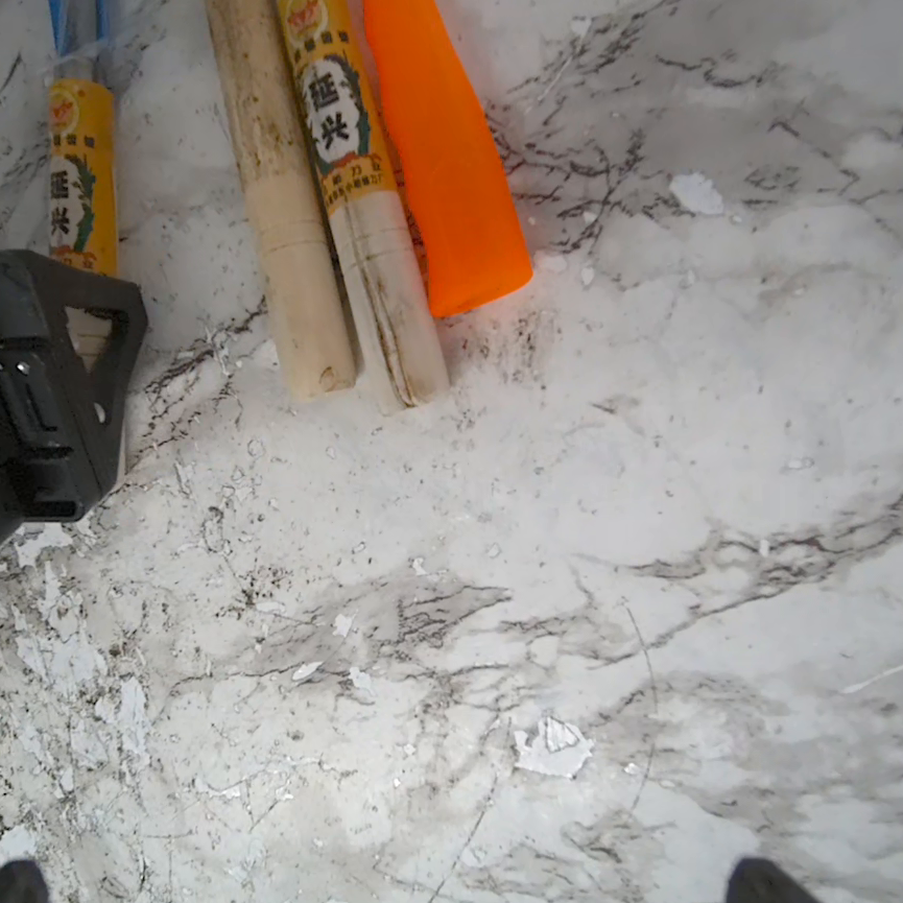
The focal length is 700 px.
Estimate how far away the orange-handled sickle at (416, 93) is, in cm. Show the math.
True span: about 2.6 cm
Edges: (382, 102), (469, 80)
Span in pixels = sqrt((469 - 382)^2 + (102 - 80)^2) = 90 px
Distance = focal length * true span / span in pixels = 700 * 2.6 / 90 = 20.2 cm
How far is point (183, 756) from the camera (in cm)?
27.8
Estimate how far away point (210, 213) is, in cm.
24.6
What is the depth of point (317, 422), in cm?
24.6
